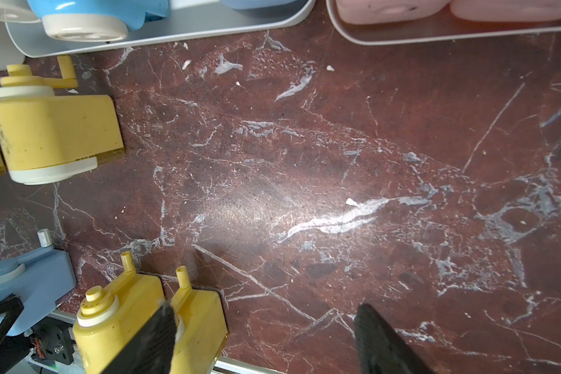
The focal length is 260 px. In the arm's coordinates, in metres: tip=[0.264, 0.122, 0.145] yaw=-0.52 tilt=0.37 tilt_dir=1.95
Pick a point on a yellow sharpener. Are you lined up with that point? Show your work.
Yellow sharpener: at (57, 134)
Where the gripper would land: (311, 195)
Error right in the picture ≈ -0.198 m
Error up in the picture ≈ 0.049 m
Picture right, in the arm's axes = (cos(yaw), sin(yaw)) = (cos(-0.52), sin(-0.52)) = (0.868, -0.497)
Picture up, in the arm's axes = (-sin(yaw), cos(yaw)) = (0.497, 0.868)
Move = error right · picture right + error up · picture up = -0.198 · (0.868, -0.497) + 0.049 · (0.497, 0.868) = (-0.148, 0.141) m
Target = tip + move = (0.264, 0.122) + (-0.148, 0.141) = (0.116, 0.263) m
Length of the move = √((-0.148)² + 0.141²) = 0.204 m
Lined up (within 0.02 m)? 0.204 ≥ 0.02, so no
